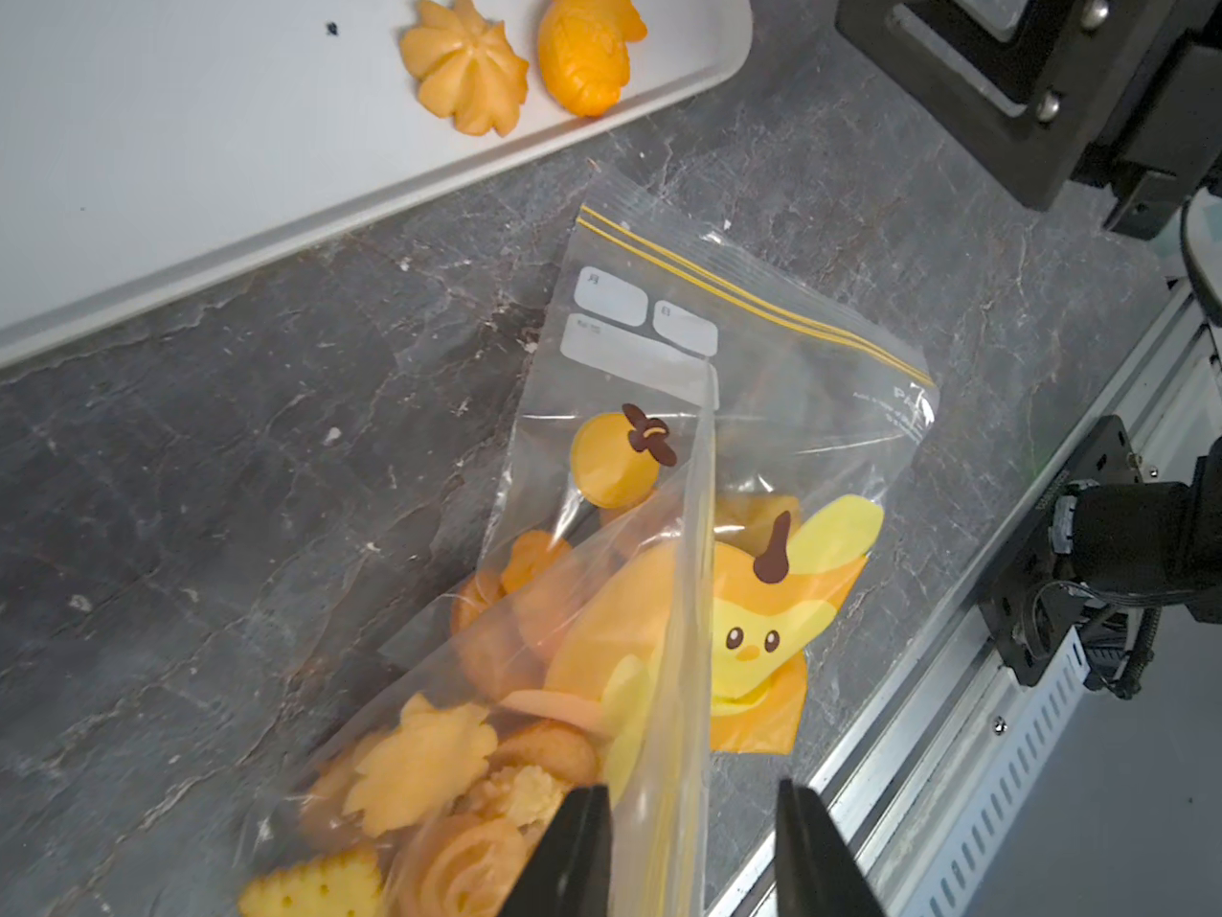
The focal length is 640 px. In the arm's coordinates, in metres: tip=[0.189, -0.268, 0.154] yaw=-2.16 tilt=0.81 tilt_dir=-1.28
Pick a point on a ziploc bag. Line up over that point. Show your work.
Ziploc bag: at (387, 852)
Where the gripper would land: (476, 690)
Error right in the image: about -0.022 m
Error up in the image: about -0.037 m
Image right, in the arm's axes = (cos(yaw), sin(yaw)) = (cos(-2.16), sin(-2.16)) = (-0.556, -0.831)
Image up, in the arm's axes = (-sin(yaw), cos(yaw)) = (0.831, -0.556)
Move = error right * image right + error up * image up = -0.022 * (-0.556, -0.831) + (-0.037) * (0.831, -0.556) = (-0.019, 0.039) m
Target = tip + move = (0.189, -0.268) + (-0.019, 0.039) = (0.170, -0.229) m
Distance to move = sqrt((-0.019)^2 + 0.039^2) = 0.043 m
Lined up to begin with (within 0.02 m)? 0.043 >= 0.02, so no
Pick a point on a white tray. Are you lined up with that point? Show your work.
White tray: at (68, 109)
Where the gripper would land: (476, 690)
Error right in the image: about -0.103 m
Error up in the image: about 0.145 m
Image right, in the arm's axes = (cos(yaw), sin(yaw)) = (cos(-2.16), sin(-2.16)) = (-0.556, -0.831)
Image up, in the arm's axes = (-sin(yaw), cos(yaw)) = (0.831, -0.556)
Move = error right * image right + error up * image up = -0.103 * (-0.556, -0.831) + 0.145 * (0.831, -0.556) = (0.178, 0.005) m
Target = tip + move = (0.189, -0.268) + (0.178, 0.005) = (0.367, -0.263) m
Distance to move = sqrt(0.178^2 + 0.005^2) = 0.178 m
Lined up (within 0.02 m)? 0.178 >= 0.02, so no
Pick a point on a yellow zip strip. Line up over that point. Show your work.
Yellow zip strip: at (725, 293)
Where the gripper would land: (476, 690)
Error right in the image: about 0.104 m
Error up in the image: about 0.137 m
Image right, in the arm's axes = (cos(yaw), sin(yaw)) = (cos(-2.16), sin(-2.16)) = (-0.556, -0.831)
Image up, in the arm's axes = (-sin(yaw), cos(yaw)) = (0.831, -0.556)
Move = error right * image right + error up * image up = 0.104 * (-0.556, -0.831) + 0.137 * (0.831, -0.556) = (0.056, -0.163) m
Target = tip + move = (0.189, -0.268) + (0.056, -0.163) = (0.245, -0.431) m
Distance to move = sqrt(0.056^2 + (-0.163)^2) = 0.172 m
Lined up to begin with (within 0.02 m)? 0.172 >= 0.02, so no
